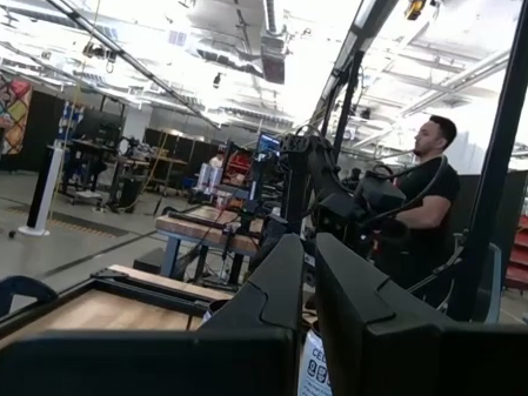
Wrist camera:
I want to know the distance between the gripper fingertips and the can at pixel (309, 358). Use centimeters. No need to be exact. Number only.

20

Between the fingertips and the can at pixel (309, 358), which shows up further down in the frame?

the can at pixel (309, 358)

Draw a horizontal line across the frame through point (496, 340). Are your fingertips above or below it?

above

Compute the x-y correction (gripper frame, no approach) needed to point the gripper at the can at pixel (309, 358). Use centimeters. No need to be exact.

2 right, then 16 down

